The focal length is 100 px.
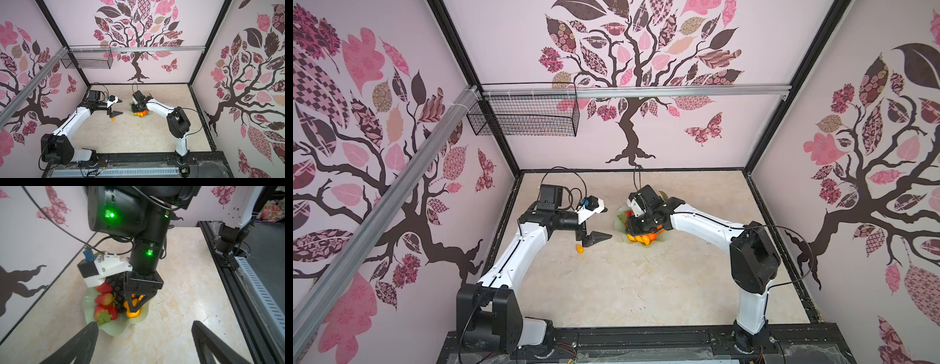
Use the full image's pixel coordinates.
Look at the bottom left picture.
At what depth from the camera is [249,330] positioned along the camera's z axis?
0.277 metres

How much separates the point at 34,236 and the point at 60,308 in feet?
1.014

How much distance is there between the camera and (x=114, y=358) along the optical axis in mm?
264

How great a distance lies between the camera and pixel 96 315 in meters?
0.268

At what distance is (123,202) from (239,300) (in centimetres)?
43.6

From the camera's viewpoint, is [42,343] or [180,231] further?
[180,231]

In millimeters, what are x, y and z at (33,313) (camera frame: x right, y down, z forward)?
(-401, 146, 361)

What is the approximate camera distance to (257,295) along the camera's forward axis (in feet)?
1.091

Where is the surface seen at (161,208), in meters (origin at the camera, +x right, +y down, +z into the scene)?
(0.026, -0.085, 0.146)

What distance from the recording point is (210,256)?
0.471 meters

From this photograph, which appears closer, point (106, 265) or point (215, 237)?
point (106, 265)

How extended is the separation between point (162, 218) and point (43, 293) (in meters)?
0.590

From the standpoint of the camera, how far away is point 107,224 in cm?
11.9

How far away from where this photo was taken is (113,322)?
0.292 metres

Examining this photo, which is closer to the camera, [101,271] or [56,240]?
[101,271]

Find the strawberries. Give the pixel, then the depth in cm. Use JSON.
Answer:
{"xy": [105, 298], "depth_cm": 30.0}

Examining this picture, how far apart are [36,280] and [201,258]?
0.736 meters

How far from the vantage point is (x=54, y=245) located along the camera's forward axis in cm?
49.3
